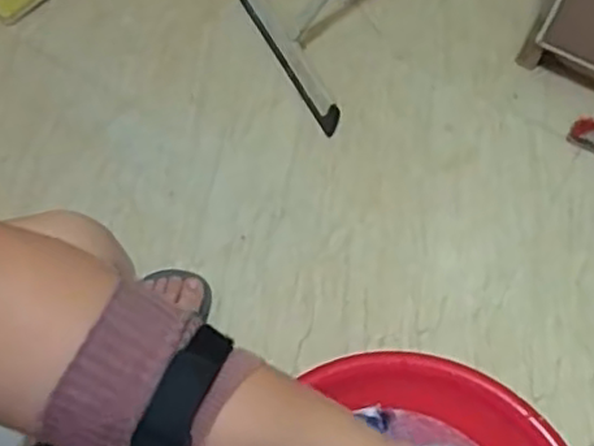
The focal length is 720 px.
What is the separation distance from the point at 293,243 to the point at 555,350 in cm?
34.9

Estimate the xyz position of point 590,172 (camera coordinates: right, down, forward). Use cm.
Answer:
(41.0, -7.1, 101.7)

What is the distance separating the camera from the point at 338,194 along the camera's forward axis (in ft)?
3.235

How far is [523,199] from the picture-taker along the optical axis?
99.1 centimetres

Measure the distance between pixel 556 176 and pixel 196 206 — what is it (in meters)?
0.500

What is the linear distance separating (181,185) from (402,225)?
30.9 centimetres

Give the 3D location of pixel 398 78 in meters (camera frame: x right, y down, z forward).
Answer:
(0.153, -0.219, 1.093)

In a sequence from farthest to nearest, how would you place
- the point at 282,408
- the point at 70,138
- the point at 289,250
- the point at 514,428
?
the point at 70,138 → the point at 289,250 → the point at 514,428 → the point at 282,408

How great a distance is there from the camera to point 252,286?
911 mm

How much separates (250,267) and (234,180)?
0.139m

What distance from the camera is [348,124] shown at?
104.5 centimetres

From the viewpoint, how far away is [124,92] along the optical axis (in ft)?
3.596

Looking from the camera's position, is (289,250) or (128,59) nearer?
(289,250)

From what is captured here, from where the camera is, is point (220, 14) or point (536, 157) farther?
point (220, 14)

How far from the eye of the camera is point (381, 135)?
104.1 cm

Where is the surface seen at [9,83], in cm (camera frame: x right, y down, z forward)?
(-44.0, -21.3, 109.3)

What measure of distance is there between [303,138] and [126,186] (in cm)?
25.7

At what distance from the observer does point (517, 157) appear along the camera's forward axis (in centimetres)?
102.2

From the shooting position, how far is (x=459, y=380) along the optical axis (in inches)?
28.91

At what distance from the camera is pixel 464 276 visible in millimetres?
936

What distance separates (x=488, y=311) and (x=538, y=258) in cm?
10.6

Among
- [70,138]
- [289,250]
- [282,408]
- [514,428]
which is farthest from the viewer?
[70,138]

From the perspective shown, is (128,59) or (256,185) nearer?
(256,185)
